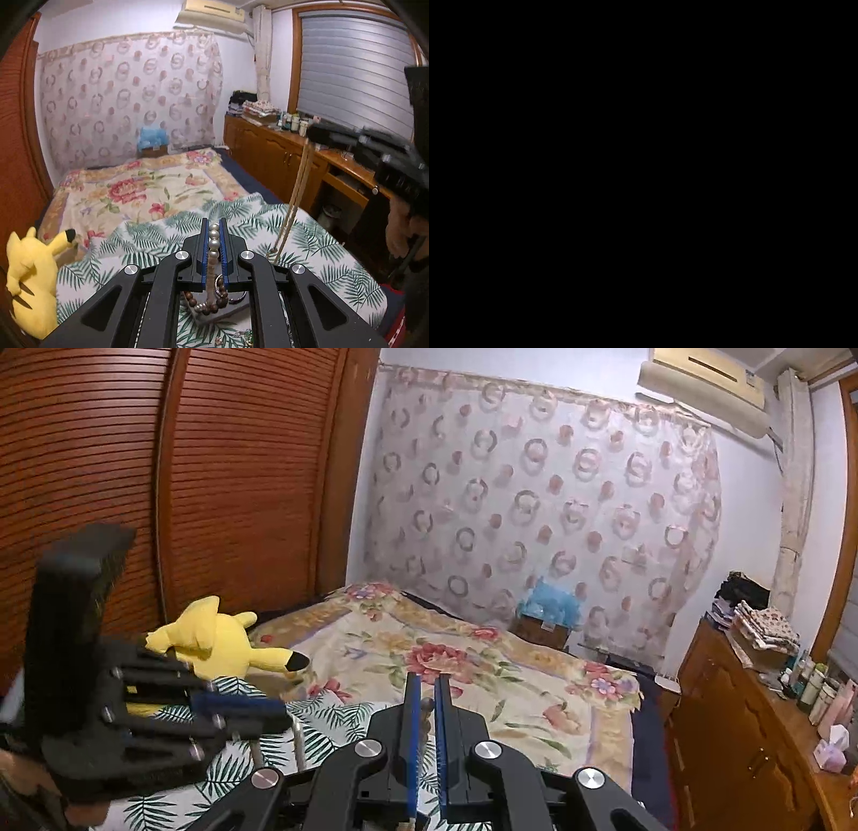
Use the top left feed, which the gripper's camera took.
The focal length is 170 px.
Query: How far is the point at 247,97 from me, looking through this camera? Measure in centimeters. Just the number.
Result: 184.5
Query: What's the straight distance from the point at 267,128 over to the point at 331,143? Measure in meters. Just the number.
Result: 1.620
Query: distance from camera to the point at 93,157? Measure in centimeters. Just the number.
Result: 158.8
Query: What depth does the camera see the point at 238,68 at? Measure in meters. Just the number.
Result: 1.827
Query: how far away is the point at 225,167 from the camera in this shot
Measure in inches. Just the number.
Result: 51.2
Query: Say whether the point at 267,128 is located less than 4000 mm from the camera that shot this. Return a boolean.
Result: true
